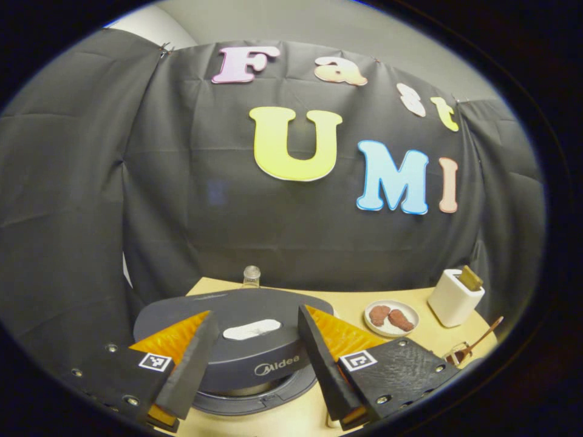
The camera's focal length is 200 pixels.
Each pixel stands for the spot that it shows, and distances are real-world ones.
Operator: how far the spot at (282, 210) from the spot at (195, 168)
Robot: 364 mm
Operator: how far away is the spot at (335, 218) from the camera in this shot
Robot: 720 mm
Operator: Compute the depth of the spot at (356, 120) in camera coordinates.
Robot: 674 mm
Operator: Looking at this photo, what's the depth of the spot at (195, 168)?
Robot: 620 mm
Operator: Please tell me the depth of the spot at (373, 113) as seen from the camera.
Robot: 675 mm
